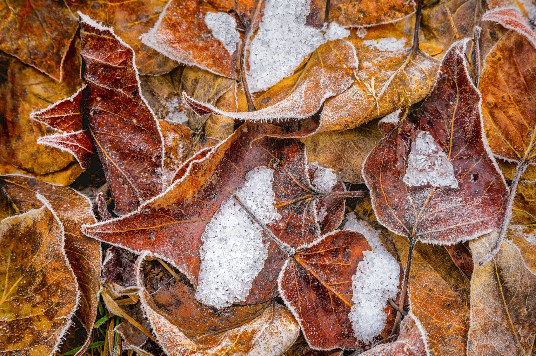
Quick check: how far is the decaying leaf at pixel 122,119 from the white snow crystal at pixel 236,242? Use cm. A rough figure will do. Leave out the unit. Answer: 5
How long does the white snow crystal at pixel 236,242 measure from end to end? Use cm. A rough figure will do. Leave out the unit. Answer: 5
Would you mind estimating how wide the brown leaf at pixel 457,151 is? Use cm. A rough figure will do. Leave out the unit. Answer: 4
